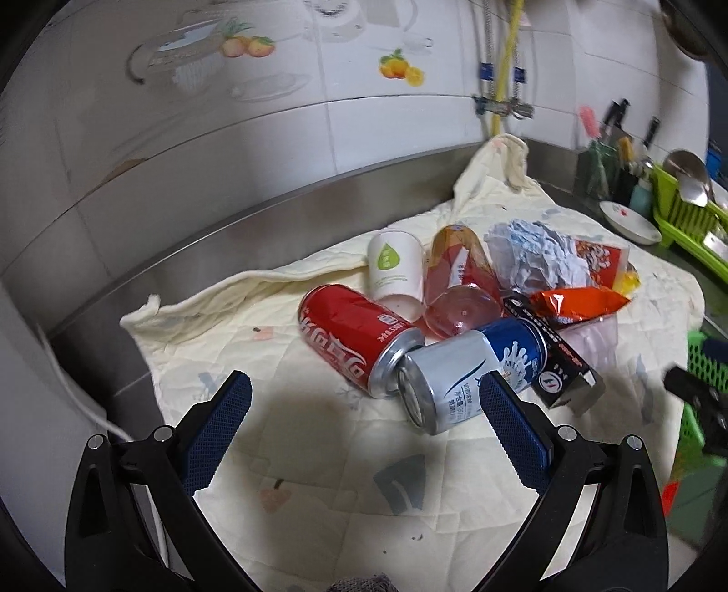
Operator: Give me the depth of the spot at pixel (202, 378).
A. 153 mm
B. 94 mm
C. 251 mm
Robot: C
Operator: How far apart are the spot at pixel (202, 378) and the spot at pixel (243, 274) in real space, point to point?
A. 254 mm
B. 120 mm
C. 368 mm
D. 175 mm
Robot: B
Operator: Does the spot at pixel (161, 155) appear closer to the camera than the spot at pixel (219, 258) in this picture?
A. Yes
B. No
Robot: A
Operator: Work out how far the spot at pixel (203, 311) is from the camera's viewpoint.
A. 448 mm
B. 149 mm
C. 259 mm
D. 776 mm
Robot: C
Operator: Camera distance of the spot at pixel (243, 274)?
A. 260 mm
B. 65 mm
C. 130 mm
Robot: A
